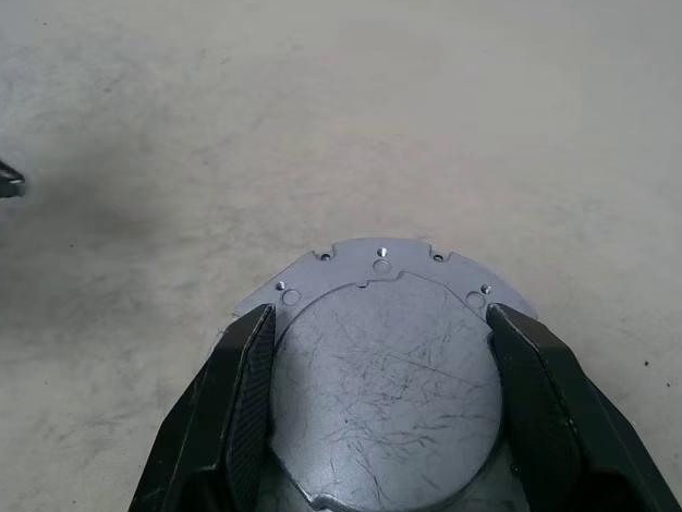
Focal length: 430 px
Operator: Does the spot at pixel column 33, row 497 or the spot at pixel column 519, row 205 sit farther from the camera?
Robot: the spot at pixel column 519, row 205
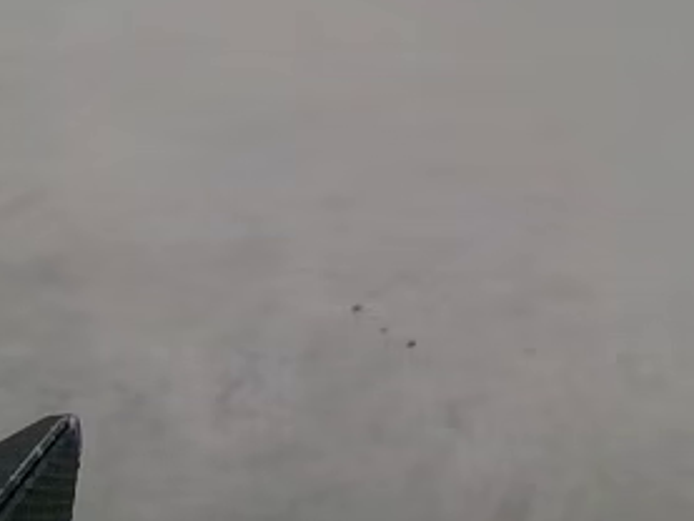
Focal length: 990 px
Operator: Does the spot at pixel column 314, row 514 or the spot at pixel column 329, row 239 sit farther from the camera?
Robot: the spot at pixel column 329, row 239
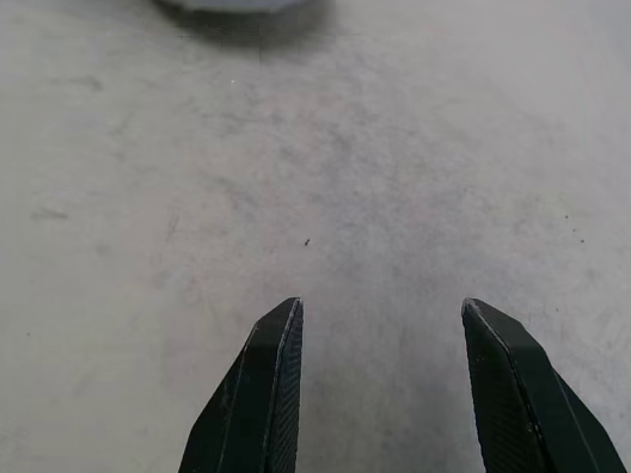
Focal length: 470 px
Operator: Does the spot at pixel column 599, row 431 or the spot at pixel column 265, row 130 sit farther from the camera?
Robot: the spot at pixel column 265, row 130
